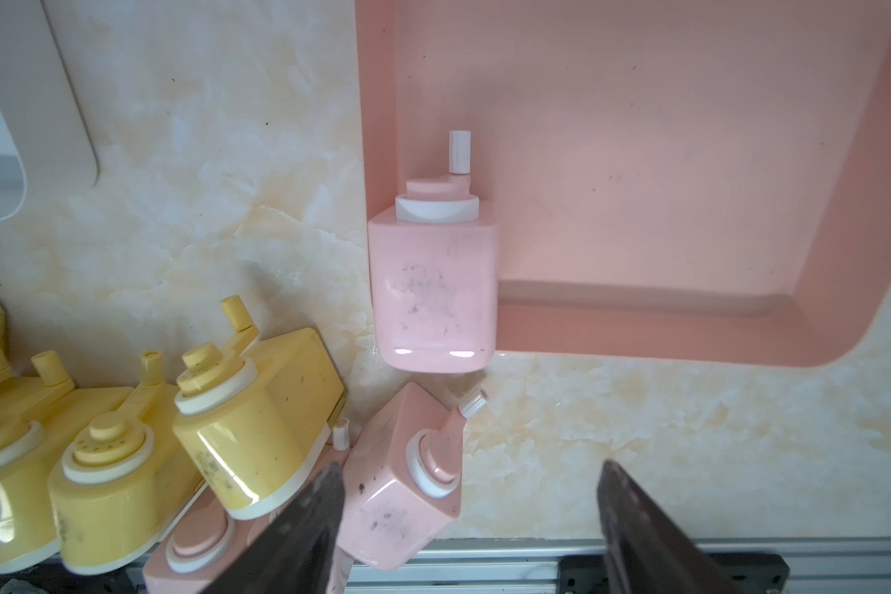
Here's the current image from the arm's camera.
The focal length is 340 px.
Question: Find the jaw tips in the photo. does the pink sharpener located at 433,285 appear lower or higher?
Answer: Higher

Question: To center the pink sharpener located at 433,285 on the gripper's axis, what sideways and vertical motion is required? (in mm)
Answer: left by 16, up by 30

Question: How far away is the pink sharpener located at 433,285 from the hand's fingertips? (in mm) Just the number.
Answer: 69

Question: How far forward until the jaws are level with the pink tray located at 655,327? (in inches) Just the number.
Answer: 4.7

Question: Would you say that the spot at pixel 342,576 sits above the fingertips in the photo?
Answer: No

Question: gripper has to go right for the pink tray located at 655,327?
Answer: Yes

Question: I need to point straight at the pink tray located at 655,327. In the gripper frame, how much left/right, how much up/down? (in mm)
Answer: right by 113, down by 25

